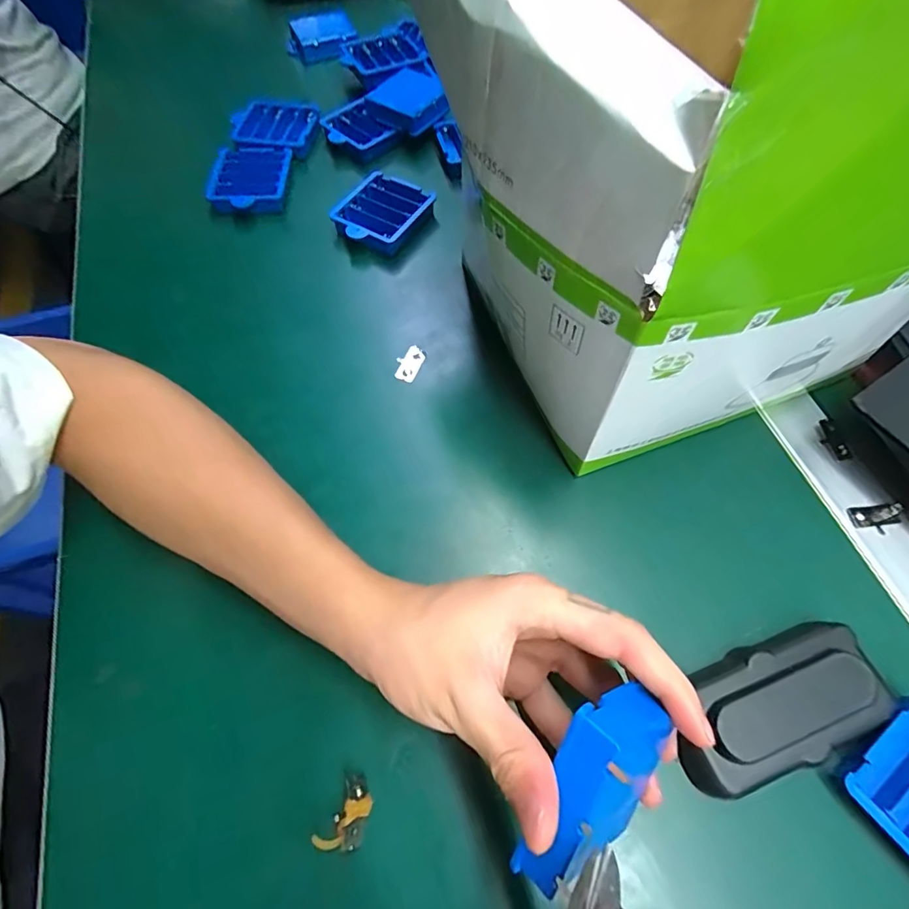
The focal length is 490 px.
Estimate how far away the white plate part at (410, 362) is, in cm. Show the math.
Endpoints: (417, 345), (399, 380)
Real size ≈ 2.8 cm
Apparent size = √((417 − 399)² + (380 − 345)²) = 39 px
Distance from the camera = focal length × real size / apparent size = 490 × 2.8 / 39 = 35.2 cm
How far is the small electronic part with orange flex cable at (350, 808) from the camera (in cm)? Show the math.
Endpoints: (363, 775), (321, 851)
Real size ≈ 4.0 cm
Apparent size = √((363 − 321)² + (851 − 775)²) = 87 px
Distance from the camera = focal length × real size / apparent size = 490 × 4.0 / 87 = 22.5 cm
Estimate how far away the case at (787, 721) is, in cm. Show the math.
Endpoints: (678, 759), (880, 676)
Real size ≈ 10.6 cm
Apparent size = √((880 − 678)² + (759 − 676)²) = 218 px
Distance from the camera = focal length × real size / apparent size = 490 × 10.6 / 218 = 23.8 cm
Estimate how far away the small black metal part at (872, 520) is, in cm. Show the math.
Endpoints: (848, 517), (904, 510)
Real size ≈ 3.3 cm
Apparent size = √((904 − 848)² + (517 − 510)²) = 56 px
Distance from the camera = focal length × real size / apparent size = 490 × 3.3 / 56 = 28.9 cm
